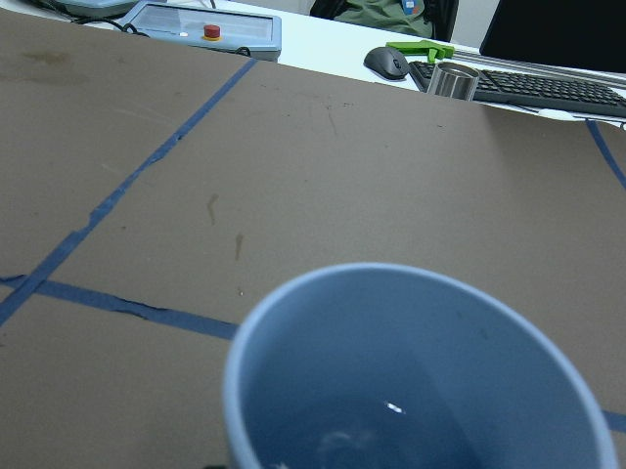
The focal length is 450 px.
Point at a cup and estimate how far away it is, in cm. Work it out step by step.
Location: (455, 80)
Edges: (432, 76), (477, 85)
Size in pixels = √((477 - 432)² + (85 - 76)²) = 46 px
Physical size ≈ 5.4 cm
Depth = focal length · physical size / size in pixels = 450 · 5.4 / 46 = 52.8 cm
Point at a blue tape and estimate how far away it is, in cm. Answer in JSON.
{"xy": [74, 238], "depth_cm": 26.7}
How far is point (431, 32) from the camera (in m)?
1.510
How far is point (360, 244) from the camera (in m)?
0.299
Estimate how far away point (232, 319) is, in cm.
23.6
